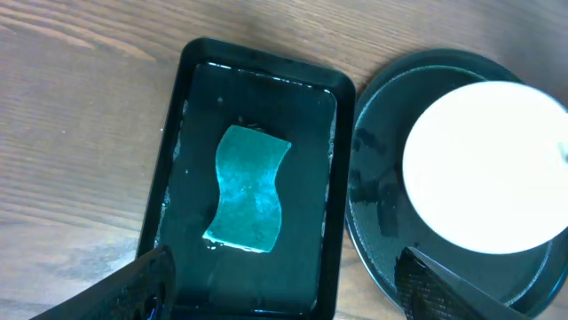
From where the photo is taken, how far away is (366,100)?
35.6cm

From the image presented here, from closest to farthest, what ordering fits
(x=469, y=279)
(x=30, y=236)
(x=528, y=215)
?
1. (x=30, y=236)
2. (x=528, y=215)
3. (x=469, y=279)

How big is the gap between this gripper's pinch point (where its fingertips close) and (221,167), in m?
0.199

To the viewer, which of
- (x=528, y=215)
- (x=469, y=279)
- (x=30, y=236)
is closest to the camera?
(x=30, y=236)

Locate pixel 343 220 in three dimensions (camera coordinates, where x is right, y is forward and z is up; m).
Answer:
(0.061, 0.302, -0.063)

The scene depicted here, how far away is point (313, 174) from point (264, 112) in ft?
0.296

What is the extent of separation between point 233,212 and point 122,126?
14.4 cm

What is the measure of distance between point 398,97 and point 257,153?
0.671 ft

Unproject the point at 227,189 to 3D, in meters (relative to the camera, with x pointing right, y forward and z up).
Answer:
(-0.056, 0.281, -0.029)

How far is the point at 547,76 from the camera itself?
452 mm

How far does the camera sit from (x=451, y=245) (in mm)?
357

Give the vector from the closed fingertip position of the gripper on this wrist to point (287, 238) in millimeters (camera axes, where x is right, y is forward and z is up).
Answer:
(3, 216, -51)

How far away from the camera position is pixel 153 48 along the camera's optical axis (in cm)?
31.2

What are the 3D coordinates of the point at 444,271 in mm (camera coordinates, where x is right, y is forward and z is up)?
(41, 74, -29)

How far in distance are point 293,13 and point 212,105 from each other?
15.9 centimetres

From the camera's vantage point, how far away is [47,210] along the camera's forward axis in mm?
265

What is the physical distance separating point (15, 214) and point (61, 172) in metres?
0.051

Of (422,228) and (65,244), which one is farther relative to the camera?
(422,228)

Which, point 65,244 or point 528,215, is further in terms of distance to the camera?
point 528,215

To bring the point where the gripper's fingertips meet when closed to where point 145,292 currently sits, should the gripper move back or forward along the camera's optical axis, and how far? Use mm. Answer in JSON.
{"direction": "back", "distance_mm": 19}

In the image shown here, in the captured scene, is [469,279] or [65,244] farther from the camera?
[469,279]

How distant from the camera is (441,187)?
1.093 feet

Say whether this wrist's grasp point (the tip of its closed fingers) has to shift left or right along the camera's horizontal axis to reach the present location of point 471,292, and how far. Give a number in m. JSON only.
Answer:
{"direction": "right", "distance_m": 0.043}

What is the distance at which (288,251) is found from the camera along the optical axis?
0.309 m

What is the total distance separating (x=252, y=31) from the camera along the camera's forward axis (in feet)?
1.125

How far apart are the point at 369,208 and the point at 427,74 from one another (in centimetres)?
20.2

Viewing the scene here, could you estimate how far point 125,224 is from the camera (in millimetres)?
280
